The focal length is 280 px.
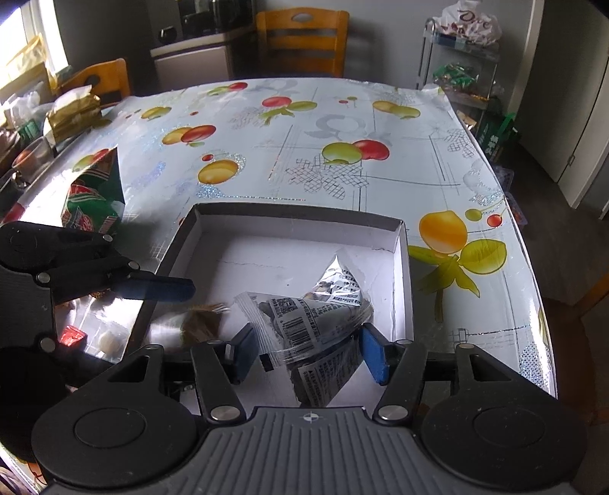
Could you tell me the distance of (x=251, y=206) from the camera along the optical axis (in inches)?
9.80

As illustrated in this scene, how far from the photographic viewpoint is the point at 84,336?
207mm

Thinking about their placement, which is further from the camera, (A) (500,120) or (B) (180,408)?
(A) (500,120)

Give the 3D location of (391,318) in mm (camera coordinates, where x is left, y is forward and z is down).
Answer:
(-64, 216, 45)

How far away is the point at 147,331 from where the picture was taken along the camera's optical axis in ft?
0.603

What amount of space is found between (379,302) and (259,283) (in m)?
0.102

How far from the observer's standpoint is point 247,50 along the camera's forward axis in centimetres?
104.3

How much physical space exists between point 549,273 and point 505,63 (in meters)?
1.118

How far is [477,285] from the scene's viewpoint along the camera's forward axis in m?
0.225

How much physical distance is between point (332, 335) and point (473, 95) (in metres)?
1.371

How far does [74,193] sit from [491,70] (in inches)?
58.51

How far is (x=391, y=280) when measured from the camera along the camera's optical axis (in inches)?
9.36

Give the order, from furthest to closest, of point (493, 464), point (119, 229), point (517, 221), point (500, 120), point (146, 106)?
point (517, 221), point (500, 120), point (146, 106), point (119, 229), point (493, 464)

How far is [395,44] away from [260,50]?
0.655 meters

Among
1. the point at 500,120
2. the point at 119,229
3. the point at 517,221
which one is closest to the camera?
the point at 119,229

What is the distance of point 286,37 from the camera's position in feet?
3.354

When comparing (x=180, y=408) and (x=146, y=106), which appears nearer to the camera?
(x=180, y=408)

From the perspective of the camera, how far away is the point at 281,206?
0.246 meters

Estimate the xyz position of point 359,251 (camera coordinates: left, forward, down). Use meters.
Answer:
(-0.044, 0.256, -0.009)

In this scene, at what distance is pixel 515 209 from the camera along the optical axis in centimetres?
120.2

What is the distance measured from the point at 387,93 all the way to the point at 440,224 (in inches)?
15.08

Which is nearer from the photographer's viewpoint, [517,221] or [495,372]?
[495,372]

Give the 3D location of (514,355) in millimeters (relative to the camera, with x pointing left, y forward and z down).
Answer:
(-162, 173, 75)
